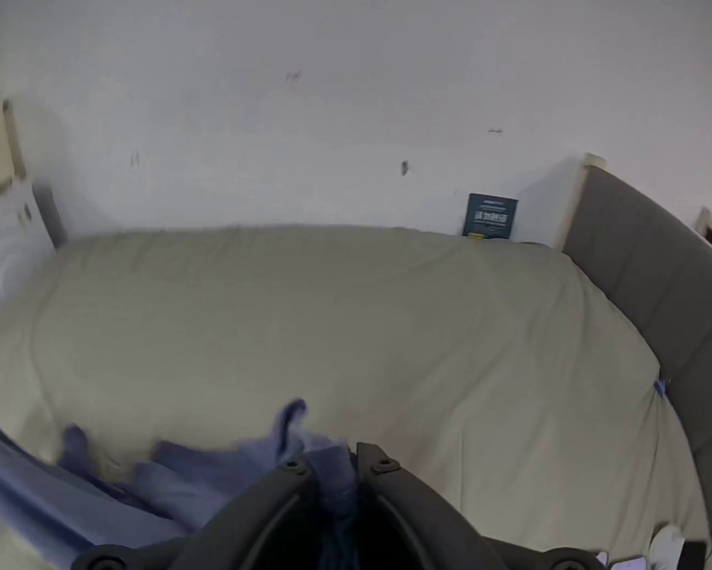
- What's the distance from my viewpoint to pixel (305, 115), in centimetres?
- 86.7 centimetres.
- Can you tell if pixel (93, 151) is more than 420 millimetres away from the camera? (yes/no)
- Yes.
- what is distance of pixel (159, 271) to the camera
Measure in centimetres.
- 80.6 centimetres.
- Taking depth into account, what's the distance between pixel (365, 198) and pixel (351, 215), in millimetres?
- 78 millimetres.
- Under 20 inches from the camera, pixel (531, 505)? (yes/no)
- Yes.
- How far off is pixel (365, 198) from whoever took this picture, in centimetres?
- 100.7 centimetres.
